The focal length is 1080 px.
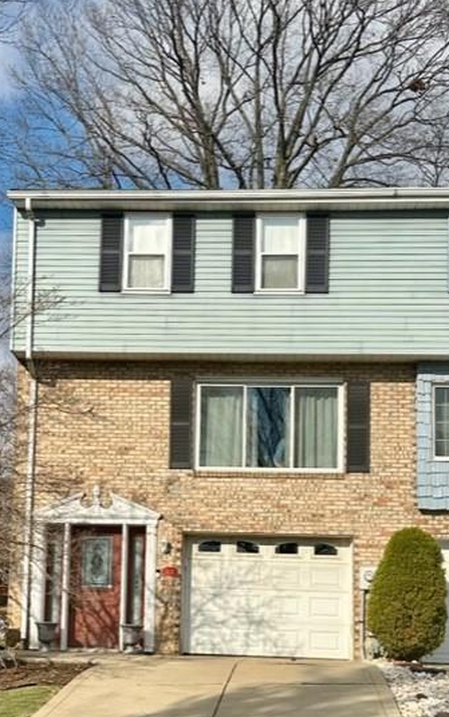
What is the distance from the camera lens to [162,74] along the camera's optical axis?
94.4 ft

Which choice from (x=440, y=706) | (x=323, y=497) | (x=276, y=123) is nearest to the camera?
(x=440, y=706)

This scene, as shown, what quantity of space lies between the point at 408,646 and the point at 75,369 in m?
6.52

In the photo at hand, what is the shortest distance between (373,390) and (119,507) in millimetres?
4279

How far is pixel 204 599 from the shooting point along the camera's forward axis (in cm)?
1659

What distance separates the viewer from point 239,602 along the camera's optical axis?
1656cm

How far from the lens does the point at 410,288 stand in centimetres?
1637

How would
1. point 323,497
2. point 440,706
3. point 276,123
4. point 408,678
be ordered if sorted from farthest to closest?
1. point 276,123
2. point 323,497
3. point 408,678
4. point 440,706

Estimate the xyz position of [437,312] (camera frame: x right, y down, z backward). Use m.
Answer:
(3.20, -0.69, -16.24)

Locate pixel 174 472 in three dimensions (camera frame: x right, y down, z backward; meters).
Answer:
(-0.77, 1.76, -16.62)

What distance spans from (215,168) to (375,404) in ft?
43.8

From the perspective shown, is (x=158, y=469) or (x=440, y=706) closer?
(x=440, y=706)

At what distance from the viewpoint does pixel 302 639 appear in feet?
53.7

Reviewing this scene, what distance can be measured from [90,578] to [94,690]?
4.23 m

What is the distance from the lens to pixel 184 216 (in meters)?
16.9

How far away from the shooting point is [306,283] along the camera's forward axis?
1655cm

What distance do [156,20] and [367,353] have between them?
16062 mm

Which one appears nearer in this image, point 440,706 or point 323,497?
point 440,706

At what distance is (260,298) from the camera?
16540 millimetres

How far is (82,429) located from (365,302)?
15.7ft

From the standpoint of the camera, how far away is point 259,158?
28454 mm

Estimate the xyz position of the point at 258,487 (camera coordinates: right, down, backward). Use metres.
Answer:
(0.51, 1.98, -16.55)

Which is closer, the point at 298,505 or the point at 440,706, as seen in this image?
the point at 440,706
